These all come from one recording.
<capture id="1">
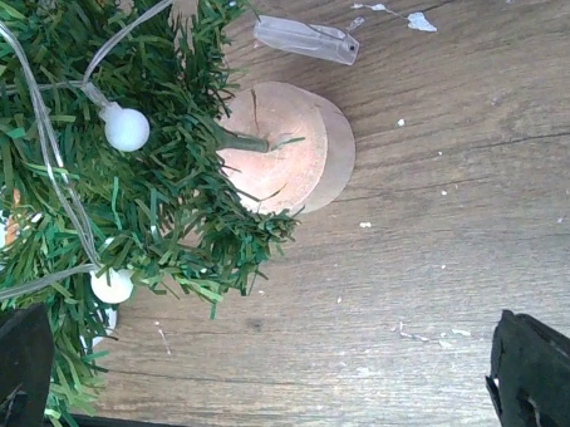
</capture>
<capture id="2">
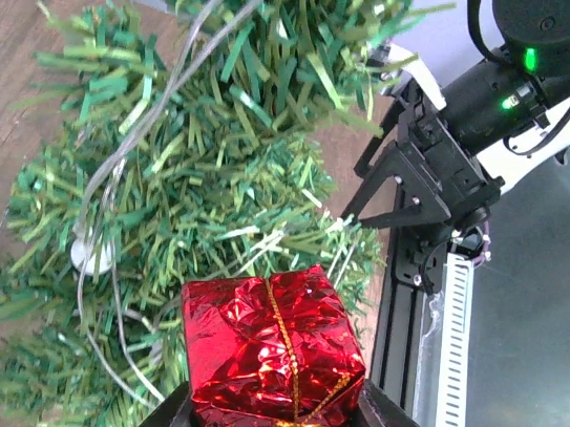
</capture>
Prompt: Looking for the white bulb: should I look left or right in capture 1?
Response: left

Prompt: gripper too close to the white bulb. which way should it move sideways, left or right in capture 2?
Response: right

